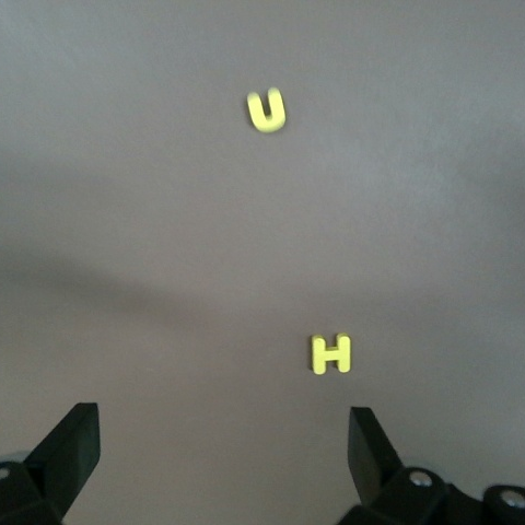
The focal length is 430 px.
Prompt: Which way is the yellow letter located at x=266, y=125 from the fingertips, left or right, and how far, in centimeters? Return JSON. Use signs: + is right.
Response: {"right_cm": 2.0}

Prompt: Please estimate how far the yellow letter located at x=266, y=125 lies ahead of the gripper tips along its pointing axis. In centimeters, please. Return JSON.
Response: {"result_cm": 14.5}

